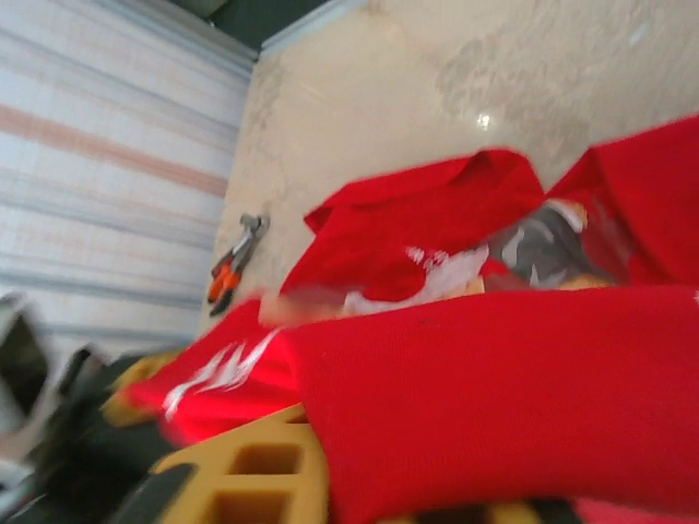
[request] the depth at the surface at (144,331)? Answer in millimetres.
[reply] 757 mm, roughly.
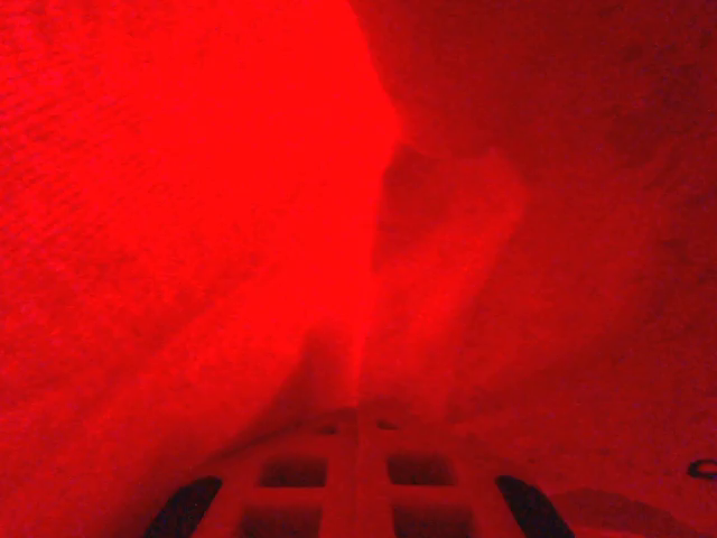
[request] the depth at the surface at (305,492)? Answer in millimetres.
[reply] 60 mm, roughly.
